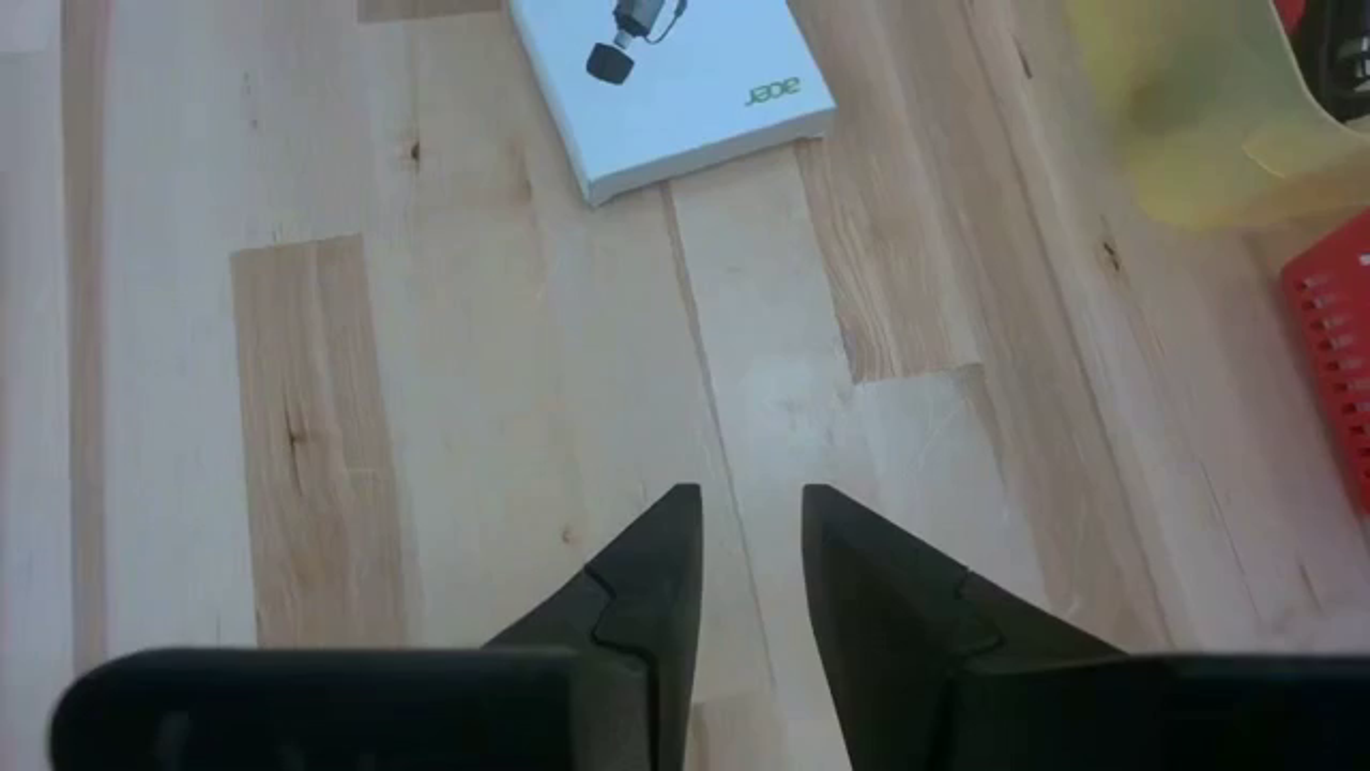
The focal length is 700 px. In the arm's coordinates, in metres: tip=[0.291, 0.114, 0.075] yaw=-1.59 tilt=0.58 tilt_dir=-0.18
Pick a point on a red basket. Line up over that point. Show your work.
Red basket: at (1330, 275)
Going straight down, the gripper lands at: (690, 522)
Offset right in the image: about 0.196 m
Offset up in the image: about 0.075 m
Image right, in the arm's axes = (cos(yaw), sin(yaw)) = (cos(-1.59), sin(-1.59)) = (-0.019, -1.000)
Image up, in the arm's axes = (-sin(yaw), cos(yaw)) = (1.000, -0.019)
Move = offset right * image right + offset up * image up = 0.196 * (-0.019, -1.000) + 0.075 * (1.000, -0.019) = (0.071, -0.197) m
Goal = tip + move = (0.291, 0.114) + (0.071, -0.197) = (0.362, -0.083) m
Distance to move = sqrt(0.071^2 + (-0.197)^2) = 0.209 m
Already lined up (within 0.02 m)? 0.209 >= 0.02, so no
